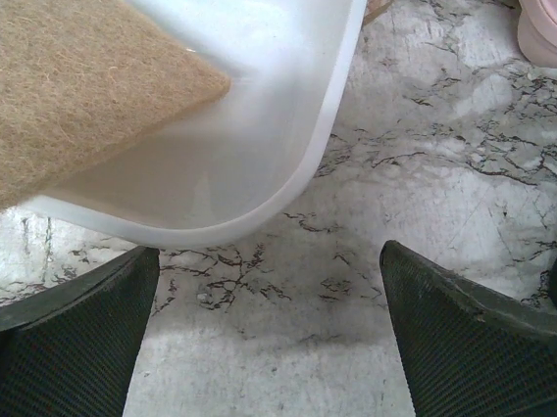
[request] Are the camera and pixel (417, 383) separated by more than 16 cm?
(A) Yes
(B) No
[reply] (B) No
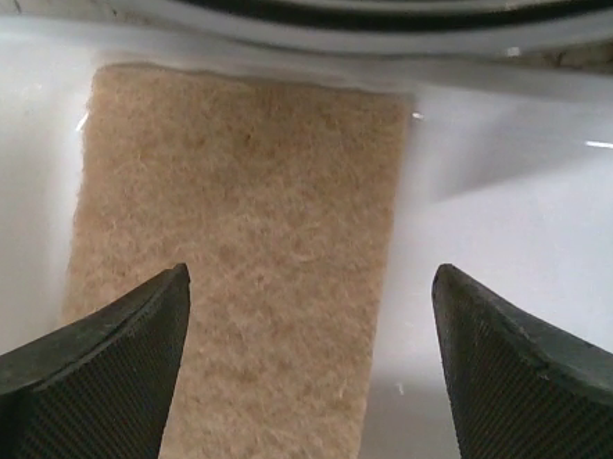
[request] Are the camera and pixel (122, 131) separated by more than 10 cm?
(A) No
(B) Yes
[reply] (B) Yes
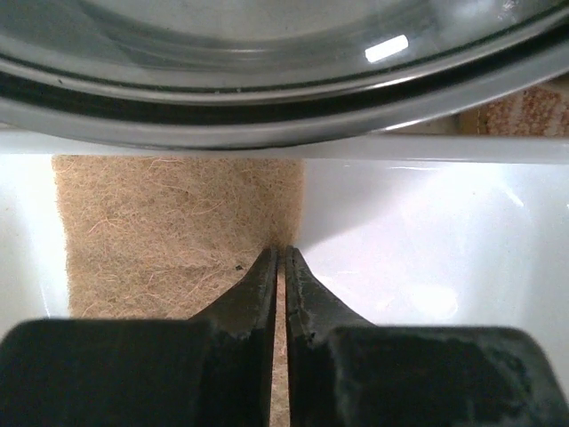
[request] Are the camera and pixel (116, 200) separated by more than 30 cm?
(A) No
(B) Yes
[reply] (A) No
